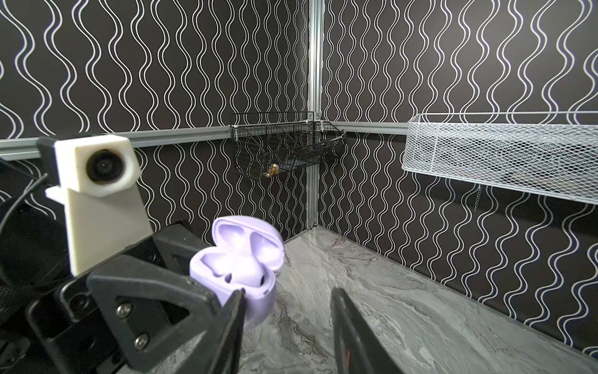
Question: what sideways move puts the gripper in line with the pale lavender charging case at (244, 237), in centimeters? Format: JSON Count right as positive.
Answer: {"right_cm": -2.3}

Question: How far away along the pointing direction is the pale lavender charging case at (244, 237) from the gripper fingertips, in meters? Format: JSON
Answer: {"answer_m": 0.028}

